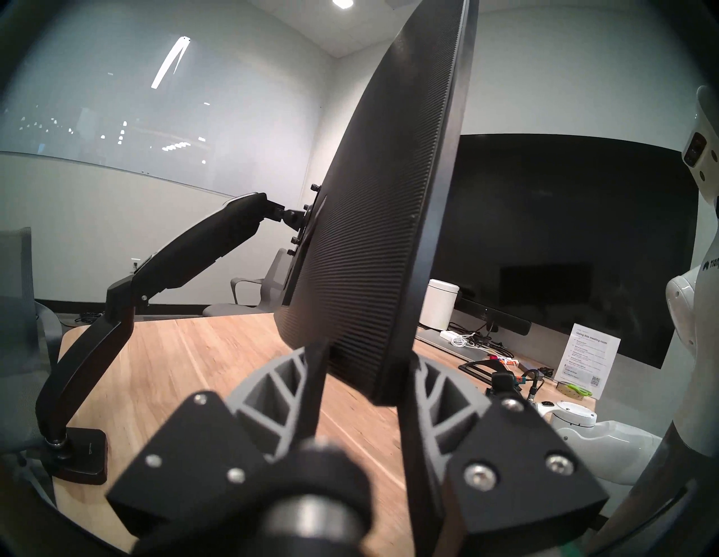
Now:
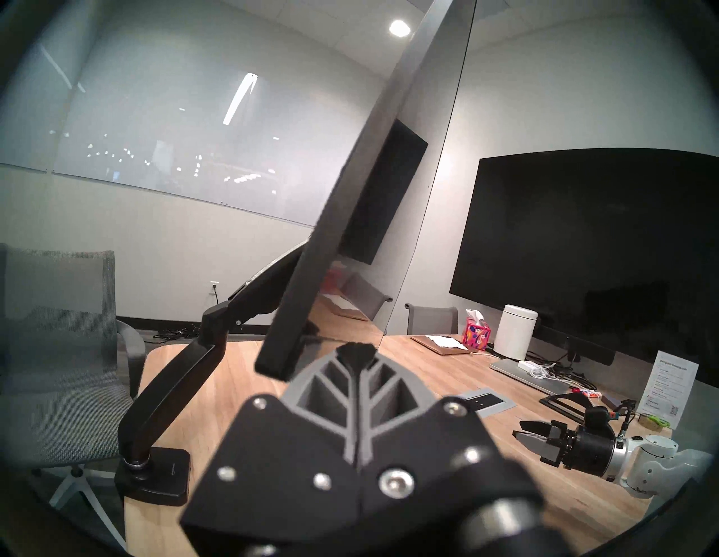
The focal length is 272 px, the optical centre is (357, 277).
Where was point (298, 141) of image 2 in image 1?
[229, 108]
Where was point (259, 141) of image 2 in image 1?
[187, 106]
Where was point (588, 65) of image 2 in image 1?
[527, 52]
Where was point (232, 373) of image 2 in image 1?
[149, 354]
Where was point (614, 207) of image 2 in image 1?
[536, 189]
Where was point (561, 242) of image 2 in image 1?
[483, 221]
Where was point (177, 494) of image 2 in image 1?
[96, 472]
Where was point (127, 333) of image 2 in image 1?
[45, 316]
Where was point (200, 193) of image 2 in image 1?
[121, 162]
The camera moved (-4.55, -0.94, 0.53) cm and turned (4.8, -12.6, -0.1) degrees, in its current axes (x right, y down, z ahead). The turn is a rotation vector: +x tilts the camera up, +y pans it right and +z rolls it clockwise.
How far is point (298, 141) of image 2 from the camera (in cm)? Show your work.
In image 1: (229, 108)
Lens distortion: too large to triangulate
Estimated depth ~ 253.2 cm
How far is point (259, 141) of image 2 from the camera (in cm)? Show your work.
In image 1: (187, 106)
Lens distortion: too large to triangulate
Estimated depth ~ 234.6 cm
